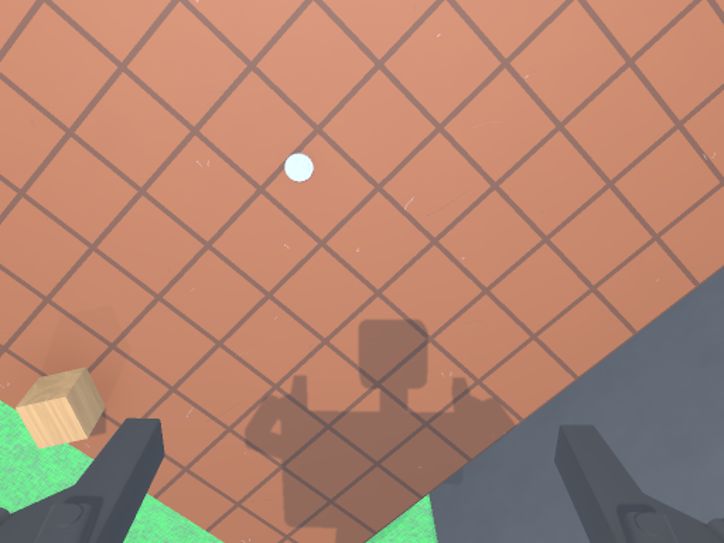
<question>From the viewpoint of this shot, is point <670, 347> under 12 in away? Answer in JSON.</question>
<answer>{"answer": false}</answer>
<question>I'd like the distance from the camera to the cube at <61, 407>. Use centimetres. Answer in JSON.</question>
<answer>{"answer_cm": 42.4}</answer>
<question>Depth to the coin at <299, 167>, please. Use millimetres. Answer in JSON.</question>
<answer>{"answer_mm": 397}</answer>
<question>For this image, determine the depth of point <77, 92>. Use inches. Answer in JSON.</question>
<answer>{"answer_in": 14.8}</answer>
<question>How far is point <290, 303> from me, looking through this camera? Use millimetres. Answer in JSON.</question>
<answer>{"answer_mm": 439}</answer>
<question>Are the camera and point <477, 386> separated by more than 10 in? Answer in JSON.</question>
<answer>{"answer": true}</answer>
